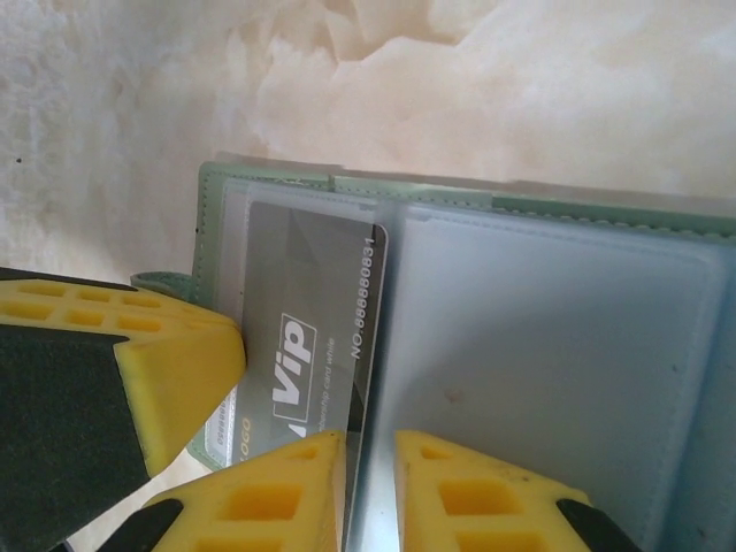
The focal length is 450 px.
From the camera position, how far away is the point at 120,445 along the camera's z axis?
0.334 feet

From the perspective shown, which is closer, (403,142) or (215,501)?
(215,501)

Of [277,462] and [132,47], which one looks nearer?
[277,462]

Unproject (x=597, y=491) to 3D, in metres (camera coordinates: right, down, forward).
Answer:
(0.038, 0.035, 0.074)

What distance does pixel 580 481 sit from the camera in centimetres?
7.5

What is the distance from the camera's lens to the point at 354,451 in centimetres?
10.8

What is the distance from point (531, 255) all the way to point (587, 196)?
0.57 inches

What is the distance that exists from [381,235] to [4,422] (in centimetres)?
8.6

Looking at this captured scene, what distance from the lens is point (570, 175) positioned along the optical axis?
8.1 cm

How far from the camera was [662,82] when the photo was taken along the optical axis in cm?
7.1

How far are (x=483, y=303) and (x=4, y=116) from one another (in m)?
0.381

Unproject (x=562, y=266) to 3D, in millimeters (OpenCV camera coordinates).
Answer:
(33, -2, 76)

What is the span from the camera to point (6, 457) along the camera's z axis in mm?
91

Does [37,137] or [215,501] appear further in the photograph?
[37,137]

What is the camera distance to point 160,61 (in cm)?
17.3

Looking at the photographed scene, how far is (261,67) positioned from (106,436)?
108 millimetres

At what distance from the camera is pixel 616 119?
7.6cm

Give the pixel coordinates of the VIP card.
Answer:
(305,299)
